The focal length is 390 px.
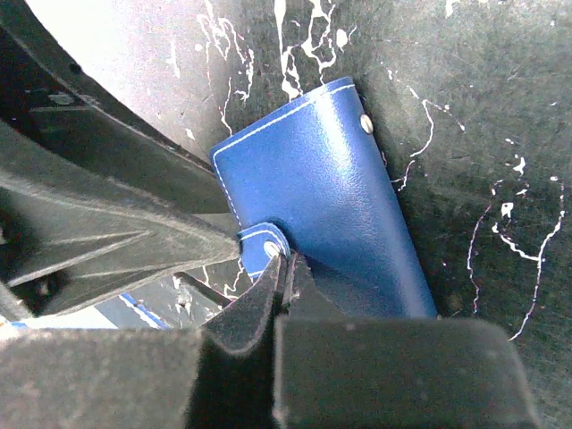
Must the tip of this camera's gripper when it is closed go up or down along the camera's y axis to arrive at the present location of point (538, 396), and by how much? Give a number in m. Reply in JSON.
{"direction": "down", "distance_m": 0.042}

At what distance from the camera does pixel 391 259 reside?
0.123 m

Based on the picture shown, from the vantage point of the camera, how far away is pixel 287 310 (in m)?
0.091

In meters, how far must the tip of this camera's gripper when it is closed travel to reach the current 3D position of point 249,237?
0.021

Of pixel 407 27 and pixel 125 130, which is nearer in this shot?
pixel 407 27

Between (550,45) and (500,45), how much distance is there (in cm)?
1.1

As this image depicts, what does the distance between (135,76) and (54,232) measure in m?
0.103

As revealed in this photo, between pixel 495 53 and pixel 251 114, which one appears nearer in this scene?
pixel 495 53

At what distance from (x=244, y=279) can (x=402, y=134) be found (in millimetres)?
125

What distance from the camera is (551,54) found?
89mm

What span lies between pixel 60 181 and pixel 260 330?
0.269 ft

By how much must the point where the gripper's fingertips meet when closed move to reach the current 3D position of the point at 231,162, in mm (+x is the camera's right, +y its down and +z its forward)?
(-22, -40, 4)

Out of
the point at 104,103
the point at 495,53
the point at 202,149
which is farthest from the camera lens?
the point at 202,149

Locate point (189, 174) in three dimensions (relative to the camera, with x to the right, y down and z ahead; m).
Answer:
(-0.040, -0.017, 0.164)

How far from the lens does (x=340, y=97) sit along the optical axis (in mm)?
120

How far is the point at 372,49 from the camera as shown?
118mm

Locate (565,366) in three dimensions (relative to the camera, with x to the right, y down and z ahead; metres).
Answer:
(0.087, 0.047, 0.114)

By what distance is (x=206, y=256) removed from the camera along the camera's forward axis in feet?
0.528

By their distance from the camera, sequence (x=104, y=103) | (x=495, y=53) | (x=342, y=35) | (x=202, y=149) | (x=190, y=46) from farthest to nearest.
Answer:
(x=202, y=149)
(x=190, y=46)
(x=104, y=103)
(x=342, y=35)
(x=495, y=53)

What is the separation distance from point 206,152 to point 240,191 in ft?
0.150

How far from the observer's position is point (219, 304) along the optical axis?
0.247 m

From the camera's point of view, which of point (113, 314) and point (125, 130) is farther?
point (113, 314)

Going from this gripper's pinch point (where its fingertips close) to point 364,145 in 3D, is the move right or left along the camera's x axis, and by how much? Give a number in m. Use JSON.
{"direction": "right", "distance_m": 0.024}

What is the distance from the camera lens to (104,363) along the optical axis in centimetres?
3.3

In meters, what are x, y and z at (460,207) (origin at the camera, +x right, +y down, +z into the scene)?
(0.055, -0.002, 0.118)

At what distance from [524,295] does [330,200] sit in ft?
0.221

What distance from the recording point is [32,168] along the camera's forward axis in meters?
0.113
